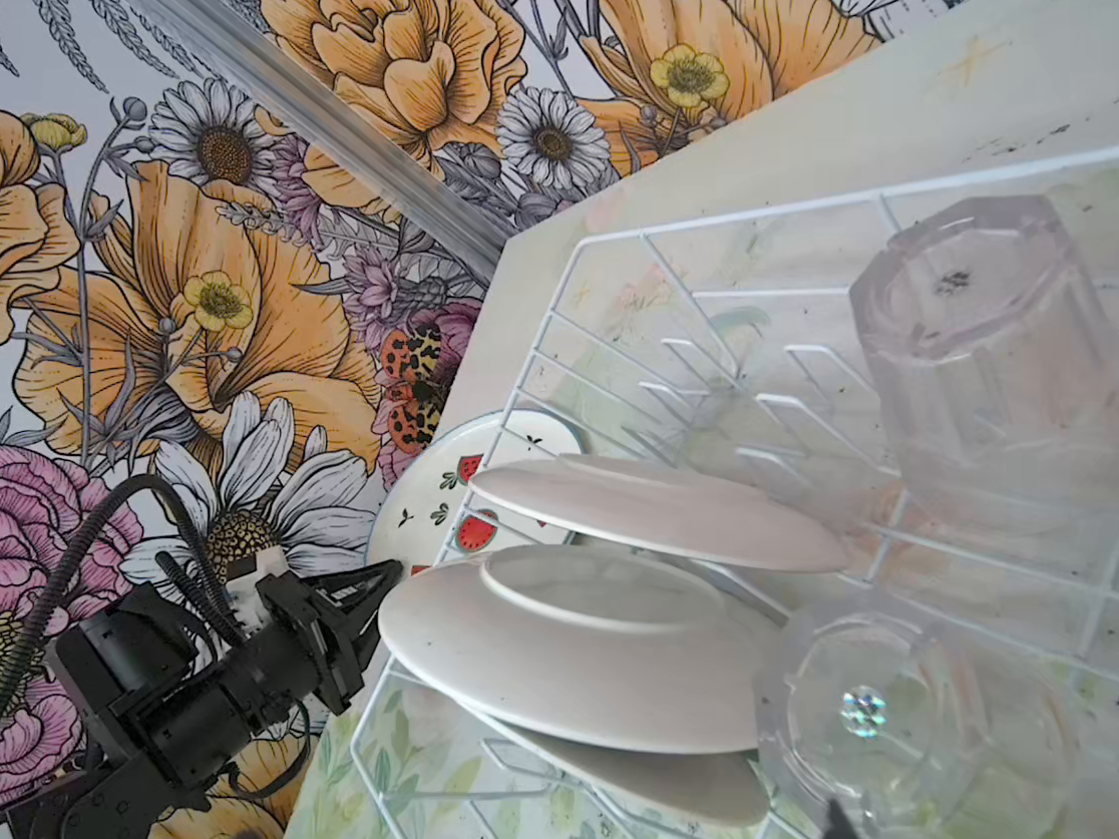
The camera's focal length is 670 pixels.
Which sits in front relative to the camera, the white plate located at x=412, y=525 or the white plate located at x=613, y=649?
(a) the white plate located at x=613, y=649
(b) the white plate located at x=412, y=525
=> (a) the white plate located at x=613, y=649
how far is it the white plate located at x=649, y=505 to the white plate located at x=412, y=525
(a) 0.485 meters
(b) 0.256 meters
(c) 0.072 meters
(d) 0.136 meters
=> (a) 0.485 meters
